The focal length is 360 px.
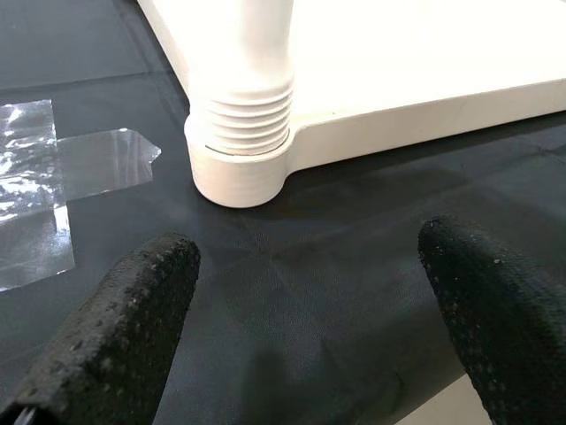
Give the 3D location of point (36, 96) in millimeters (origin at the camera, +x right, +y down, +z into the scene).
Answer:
(-168, -79, 239)

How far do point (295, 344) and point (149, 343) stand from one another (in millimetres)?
93

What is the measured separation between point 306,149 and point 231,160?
0.052 meters

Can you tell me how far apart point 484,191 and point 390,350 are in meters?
0.137

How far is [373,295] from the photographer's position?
0.172m

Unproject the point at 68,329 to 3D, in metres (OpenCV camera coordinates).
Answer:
(-0.037, 0.020, 0.060)

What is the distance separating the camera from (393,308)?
0.168 meters

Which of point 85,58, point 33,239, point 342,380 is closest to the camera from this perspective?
point 342,380

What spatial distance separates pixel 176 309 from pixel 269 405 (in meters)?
0.075

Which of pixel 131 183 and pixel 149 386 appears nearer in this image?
pixel 149 386

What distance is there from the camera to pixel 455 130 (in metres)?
0.258

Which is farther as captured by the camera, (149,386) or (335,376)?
(335,376)

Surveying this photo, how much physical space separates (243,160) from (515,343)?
124 mm

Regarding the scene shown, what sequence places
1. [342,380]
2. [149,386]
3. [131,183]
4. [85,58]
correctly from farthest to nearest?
[85,58] > [131,183] > [342,380] > [149,386]

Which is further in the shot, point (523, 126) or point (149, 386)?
point (523, 126)

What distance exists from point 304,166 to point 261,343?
0.103 m

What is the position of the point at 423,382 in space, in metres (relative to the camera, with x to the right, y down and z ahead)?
(0.060, 0.073, 0.154)

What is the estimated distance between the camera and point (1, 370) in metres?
0.129

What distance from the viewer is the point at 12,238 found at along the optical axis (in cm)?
16.5

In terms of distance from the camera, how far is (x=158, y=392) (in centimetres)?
7.5

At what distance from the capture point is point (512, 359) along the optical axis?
6.6 centimetres

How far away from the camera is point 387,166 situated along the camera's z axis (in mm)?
238

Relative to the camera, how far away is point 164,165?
0.694 feet
